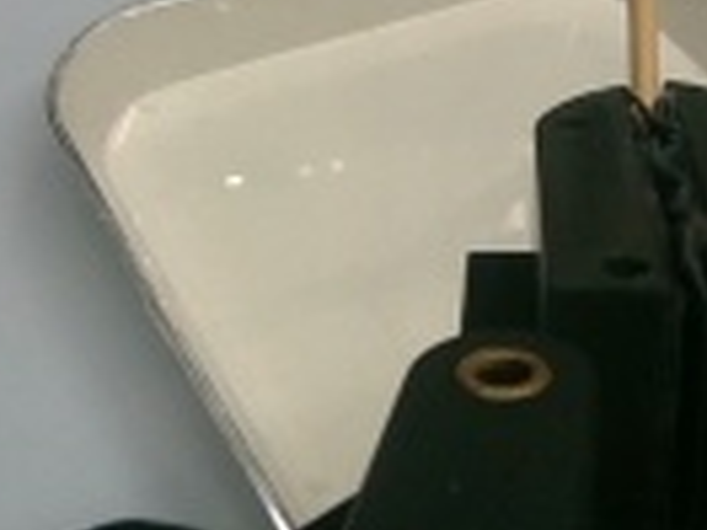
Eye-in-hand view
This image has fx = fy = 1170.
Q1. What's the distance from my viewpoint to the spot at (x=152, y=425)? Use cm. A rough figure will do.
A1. about 20 centimetres

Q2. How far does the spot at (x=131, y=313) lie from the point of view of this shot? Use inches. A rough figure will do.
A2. about 8 inches

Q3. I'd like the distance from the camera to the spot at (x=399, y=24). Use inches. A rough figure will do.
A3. about 11 inches

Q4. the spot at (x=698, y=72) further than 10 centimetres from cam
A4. yes

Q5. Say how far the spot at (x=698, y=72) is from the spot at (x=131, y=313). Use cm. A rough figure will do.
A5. about 14 centimetres

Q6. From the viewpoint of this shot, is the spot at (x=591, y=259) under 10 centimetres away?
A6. yes

